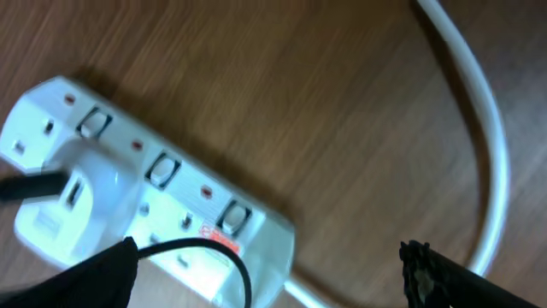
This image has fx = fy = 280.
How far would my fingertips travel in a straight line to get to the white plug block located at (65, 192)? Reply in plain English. Straight-line range from the fingertips to the white plug block located at (65, 192): 11.6cm.
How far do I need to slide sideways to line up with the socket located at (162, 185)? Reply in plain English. The off-center distance of the socket located at (162, 185) from the gripper centerline is 6.8cm left.
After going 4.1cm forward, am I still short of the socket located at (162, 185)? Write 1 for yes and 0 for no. 1
